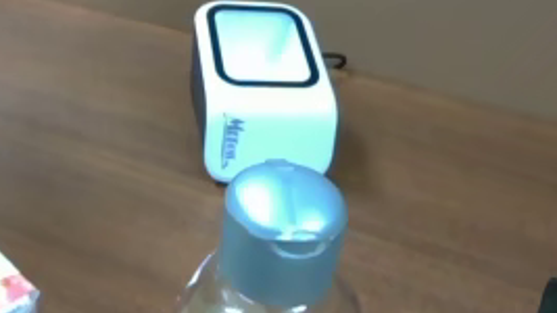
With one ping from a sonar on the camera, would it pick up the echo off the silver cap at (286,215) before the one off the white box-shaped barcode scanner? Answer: yes
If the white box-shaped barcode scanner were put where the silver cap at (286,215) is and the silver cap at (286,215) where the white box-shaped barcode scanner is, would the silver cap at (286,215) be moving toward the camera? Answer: no
